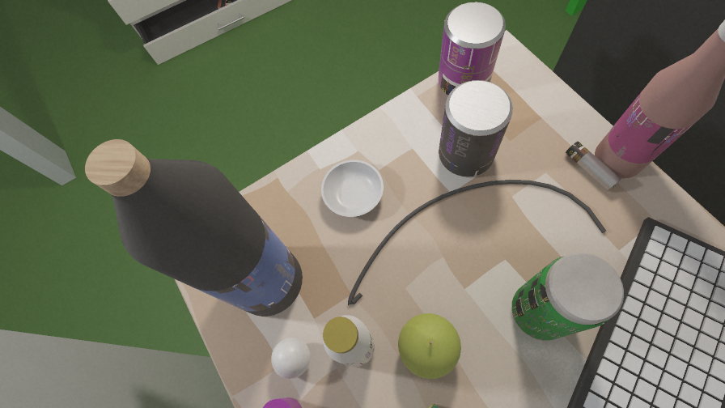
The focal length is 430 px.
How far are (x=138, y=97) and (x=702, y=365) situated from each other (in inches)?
79.37

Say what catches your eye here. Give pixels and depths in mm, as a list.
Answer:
- bottle [348,341]: 367 mm
- can [470,44]: 510 mm
- bowl [352,188]: 566 mm

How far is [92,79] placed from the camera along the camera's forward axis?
1898mm

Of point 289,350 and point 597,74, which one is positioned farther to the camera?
point 597,74

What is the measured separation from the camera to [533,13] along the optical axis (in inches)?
71.68

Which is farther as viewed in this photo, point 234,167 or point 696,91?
point 234,167

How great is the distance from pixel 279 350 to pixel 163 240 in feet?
0.736

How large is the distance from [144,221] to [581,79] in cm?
87.1

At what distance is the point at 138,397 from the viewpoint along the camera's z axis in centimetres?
73.1

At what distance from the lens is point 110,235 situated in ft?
5.220

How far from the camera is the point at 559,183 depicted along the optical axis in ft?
1.796

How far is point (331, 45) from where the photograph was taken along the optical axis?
185.1 cm

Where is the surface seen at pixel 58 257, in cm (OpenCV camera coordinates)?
(-112.4, 19.6, 157.7)

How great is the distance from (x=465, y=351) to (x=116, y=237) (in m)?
1.514

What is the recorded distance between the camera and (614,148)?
1.673 ft

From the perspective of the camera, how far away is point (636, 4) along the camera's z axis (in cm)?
67.6

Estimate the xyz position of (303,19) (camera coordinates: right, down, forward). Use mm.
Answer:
(-268, -831, 1924)

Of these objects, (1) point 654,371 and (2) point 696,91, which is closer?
(2) point 696,91
